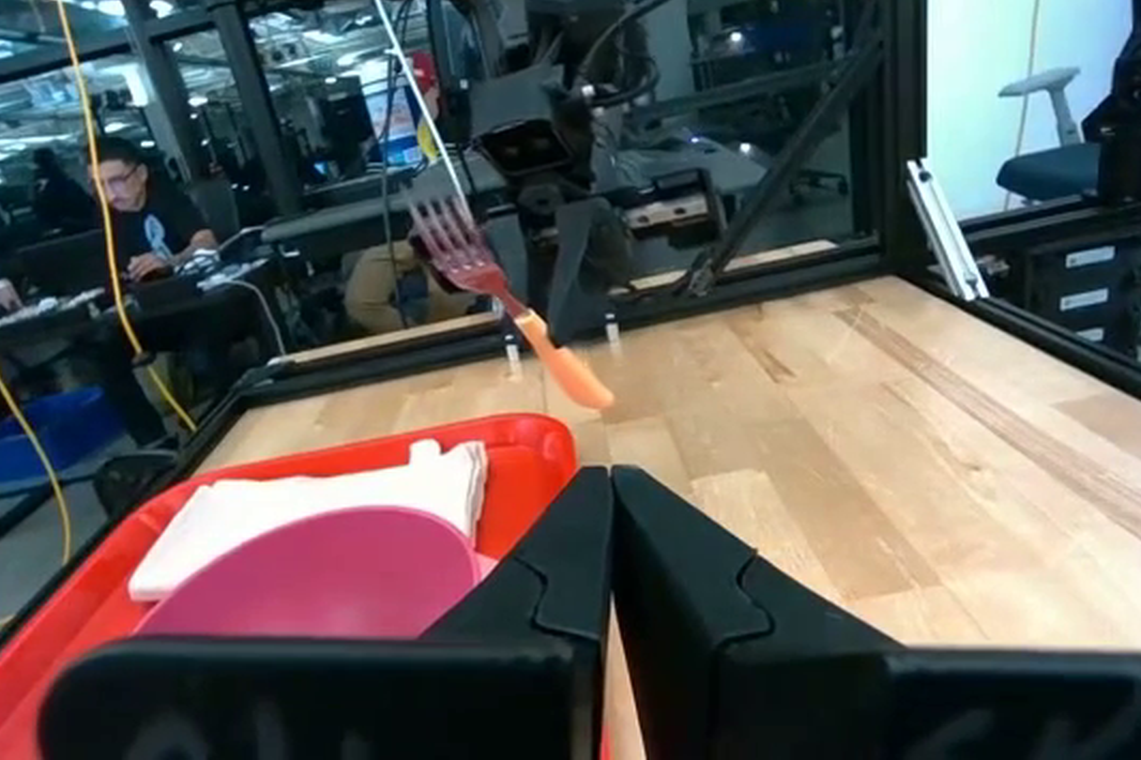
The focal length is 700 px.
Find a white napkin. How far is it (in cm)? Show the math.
Pixel: (238, 510)
Endpoints: (150, 548), (484, 480)
Size in the image = sqrt((484 - 150)^2 + (548 - 480)^2) = 341 px
Actual size: about 23.9 cm
Distance from the camera = focal length * actual size / size in the image = 700 * 23.9 / 341 = 49.1 cm
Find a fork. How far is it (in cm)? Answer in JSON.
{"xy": [476, 281], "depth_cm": 40.9}
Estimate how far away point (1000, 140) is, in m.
2.60
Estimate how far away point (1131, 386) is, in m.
0.44
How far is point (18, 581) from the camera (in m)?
2.37
